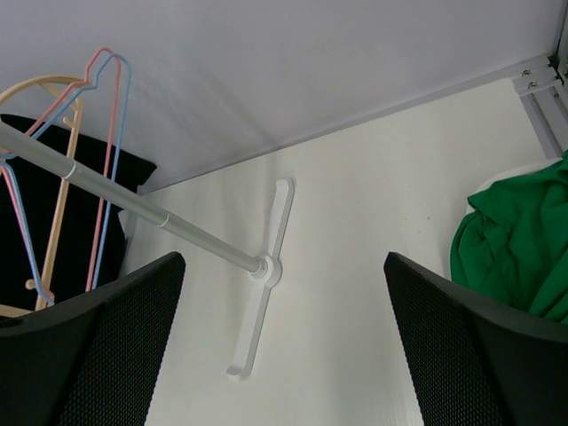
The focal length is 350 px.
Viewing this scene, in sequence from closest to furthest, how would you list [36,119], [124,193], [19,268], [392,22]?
[124,193], [392,22], [19,268], [36,119]

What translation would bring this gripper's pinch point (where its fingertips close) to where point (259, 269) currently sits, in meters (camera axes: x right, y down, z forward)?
(-0.048, 0.076, 0.455)

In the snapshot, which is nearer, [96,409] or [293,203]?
[96,409]

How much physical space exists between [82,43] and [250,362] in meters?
0.580

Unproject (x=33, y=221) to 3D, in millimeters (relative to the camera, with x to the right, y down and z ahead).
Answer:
(-457, 10, 615)

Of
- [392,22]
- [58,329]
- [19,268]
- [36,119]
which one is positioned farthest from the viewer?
[36,119]

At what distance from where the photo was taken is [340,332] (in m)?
0.532

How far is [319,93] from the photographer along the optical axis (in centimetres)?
65.2

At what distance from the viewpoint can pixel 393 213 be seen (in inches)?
22.74

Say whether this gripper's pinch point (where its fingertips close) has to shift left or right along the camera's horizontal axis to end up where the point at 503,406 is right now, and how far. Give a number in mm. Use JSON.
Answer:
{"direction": "right", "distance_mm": 45}

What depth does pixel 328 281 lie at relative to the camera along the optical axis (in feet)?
1.892

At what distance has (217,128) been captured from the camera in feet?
2.378

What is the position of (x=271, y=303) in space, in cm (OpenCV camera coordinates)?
(-3.0, 15.5, 60.9)

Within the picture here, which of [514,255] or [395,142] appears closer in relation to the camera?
[514,255]

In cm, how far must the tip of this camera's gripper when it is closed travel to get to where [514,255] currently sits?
34.8

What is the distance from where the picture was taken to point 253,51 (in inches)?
22.43

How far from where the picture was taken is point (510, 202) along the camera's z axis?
1.320ft

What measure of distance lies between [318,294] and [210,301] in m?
0.224

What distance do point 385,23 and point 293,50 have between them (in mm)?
149

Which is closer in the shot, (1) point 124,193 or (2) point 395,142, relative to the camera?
(1) point 124,193

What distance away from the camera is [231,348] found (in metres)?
0.606

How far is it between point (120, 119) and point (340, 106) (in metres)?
0.439

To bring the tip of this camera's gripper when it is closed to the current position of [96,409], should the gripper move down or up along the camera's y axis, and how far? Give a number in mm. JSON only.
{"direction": "down", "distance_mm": 31}

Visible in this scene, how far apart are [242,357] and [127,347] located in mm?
508

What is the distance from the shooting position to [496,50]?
57.7cm

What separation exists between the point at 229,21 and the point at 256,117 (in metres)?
0.205

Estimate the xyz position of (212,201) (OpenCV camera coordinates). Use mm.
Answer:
(-172, -33, 793)
